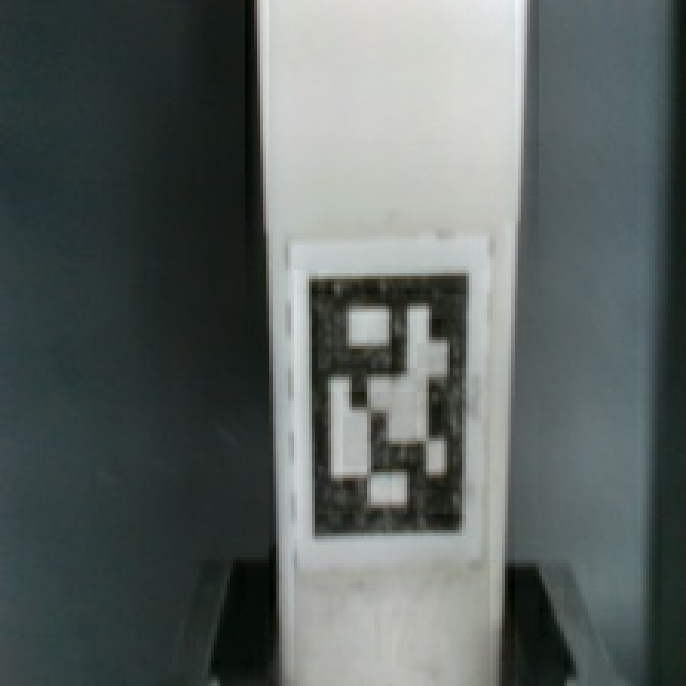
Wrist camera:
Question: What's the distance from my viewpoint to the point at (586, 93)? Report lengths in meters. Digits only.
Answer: 0.111

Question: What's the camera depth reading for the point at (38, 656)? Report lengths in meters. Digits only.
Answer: 0.121

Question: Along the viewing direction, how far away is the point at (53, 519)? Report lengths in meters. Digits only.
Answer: 0.116

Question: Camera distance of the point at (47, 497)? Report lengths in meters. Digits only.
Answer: 0.115

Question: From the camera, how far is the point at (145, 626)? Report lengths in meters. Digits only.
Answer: 0.121

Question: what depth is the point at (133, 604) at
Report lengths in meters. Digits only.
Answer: 0.121

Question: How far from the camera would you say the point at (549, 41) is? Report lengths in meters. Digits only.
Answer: 0.109

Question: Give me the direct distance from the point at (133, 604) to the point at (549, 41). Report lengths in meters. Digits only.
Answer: 0.124

